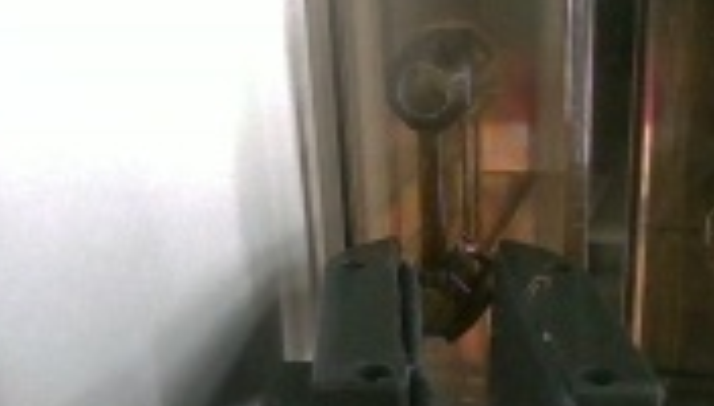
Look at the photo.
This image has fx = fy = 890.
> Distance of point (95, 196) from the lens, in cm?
From where the picture was taken, point (95, 196) is about 6.1 cm away.
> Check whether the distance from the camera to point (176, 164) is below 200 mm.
Yep
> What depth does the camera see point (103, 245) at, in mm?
The camera is separated from point (103, 245) by 62 mm.
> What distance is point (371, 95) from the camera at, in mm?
In this image, the depth of point (371, 95) is roughly 99 mm.
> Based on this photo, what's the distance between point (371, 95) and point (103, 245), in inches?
The distance separating point (371, 95) and point (103, 245) is roughly 1.7 in.
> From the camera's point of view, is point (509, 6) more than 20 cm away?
Nope
